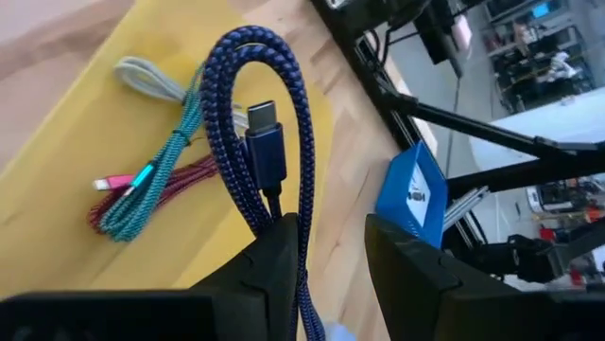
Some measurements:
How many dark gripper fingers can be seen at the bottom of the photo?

Two

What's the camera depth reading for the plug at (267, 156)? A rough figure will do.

approx. 9cm

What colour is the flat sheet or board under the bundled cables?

Yellow

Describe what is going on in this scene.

A dark gripper is at a looped braided cable with a USB-style plug, above a wooden work surface. More bundled cables lie on a flat sheet or board nearby. A box and some black metal framing are off to the right, with a cluttered room blurred in the background.

